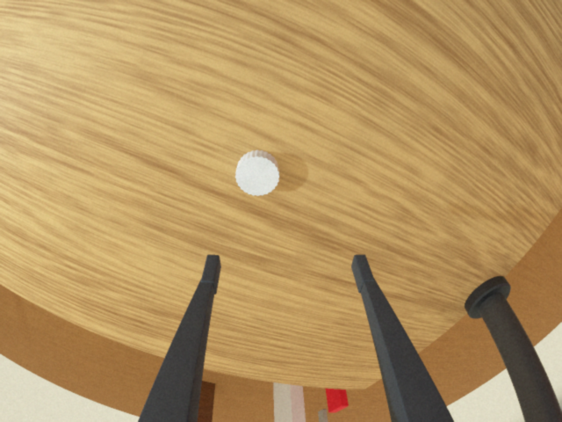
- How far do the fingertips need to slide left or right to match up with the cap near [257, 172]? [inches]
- 0.8in left to line up with the cap near [257, 172].
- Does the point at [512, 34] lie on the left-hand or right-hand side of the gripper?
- Easy: right.
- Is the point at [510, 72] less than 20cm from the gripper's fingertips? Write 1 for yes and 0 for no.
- 0
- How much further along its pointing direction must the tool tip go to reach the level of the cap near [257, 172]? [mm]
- About 97mm, forward only.
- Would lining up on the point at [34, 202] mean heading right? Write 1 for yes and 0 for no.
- 0
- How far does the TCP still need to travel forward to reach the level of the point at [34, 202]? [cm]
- 11.0cm or so.
